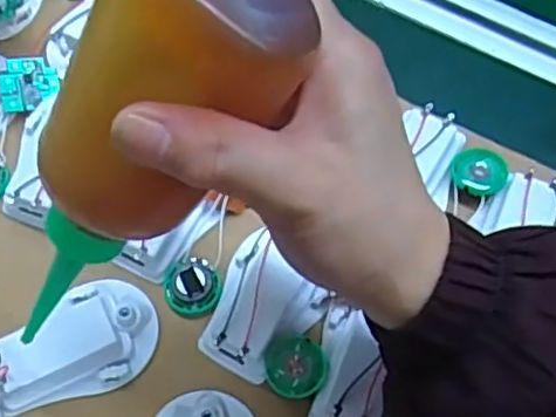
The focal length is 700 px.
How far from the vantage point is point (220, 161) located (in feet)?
0.65

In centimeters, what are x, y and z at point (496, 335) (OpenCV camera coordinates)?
(6.8, 3.9, 21.8)

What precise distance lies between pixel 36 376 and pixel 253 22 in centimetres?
20.7

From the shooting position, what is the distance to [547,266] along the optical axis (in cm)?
22.2

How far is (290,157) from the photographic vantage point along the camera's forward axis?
0.20m

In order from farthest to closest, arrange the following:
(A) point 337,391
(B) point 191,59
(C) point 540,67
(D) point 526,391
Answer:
1. (C) point 540,67
2. (A) point 337,391
3. (D) point 526,391
4. (B) point 191,59

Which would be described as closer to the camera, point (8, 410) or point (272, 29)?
point (272, 29)

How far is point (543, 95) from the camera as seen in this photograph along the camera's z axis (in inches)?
14.97

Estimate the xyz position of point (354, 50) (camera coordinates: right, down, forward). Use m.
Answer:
(0.024, -0.050, 0.222)

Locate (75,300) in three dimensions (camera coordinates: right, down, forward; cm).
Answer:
(-9.9, 4.5, 34.2)

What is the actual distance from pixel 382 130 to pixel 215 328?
0.490 feet

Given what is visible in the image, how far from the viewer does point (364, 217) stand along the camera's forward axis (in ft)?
0.69

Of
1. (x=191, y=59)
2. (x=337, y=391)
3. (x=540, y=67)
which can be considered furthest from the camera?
(x=540, y=67)

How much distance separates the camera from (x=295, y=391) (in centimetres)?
32.3

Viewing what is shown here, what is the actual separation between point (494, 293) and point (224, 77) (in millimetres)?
109

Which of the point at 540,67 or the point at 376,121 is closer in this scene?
the point at 376,121

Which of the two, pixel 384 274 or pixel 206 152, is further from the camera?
pixel 384 274

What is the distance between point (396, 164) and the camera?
0.737ft

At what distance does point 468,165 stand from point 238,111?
0.638 ft

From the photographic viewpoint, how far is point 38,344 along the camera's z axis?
12.65 inches

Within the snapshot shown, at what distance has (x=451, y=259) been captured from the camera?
22.5 cm

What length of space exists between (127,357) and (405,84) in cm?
23.1
